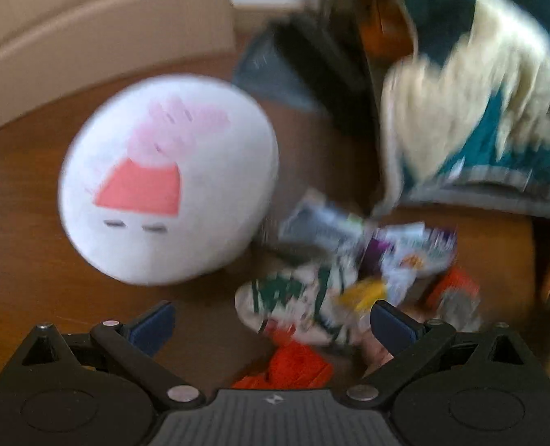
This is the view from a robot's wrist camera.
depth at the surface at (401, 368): 0.07m
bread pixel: not in view
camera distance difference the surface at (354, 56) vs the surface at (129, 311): 0.07m
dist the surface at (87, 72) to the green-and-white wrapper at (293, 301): 0.66m
